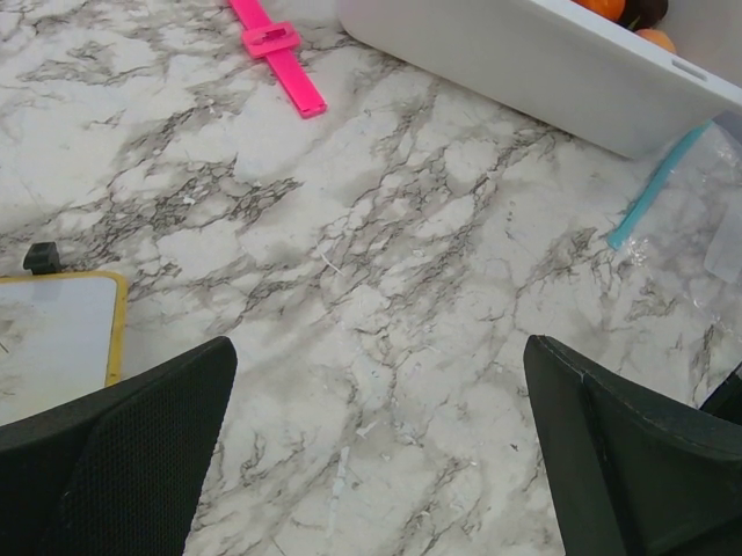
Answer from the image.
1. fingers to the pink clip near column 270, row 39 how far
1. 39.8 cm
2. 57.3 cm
1
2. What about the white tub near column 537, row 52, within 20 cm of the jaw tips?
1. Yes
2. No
2
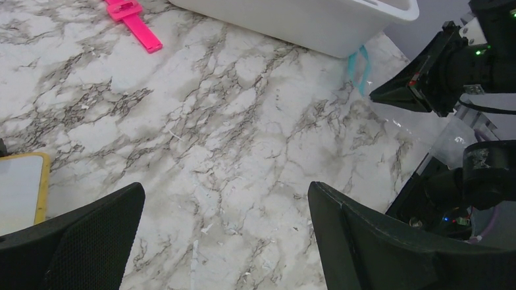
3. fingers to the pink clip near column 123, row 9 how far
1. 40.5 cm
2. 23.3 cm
1
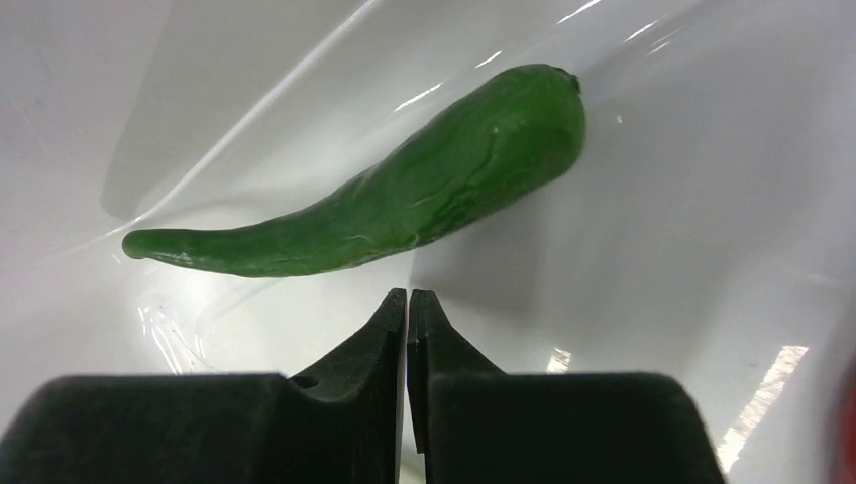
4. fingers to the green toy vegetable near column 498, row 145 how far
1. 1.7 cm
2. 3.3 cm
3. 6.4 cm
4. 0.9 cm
3
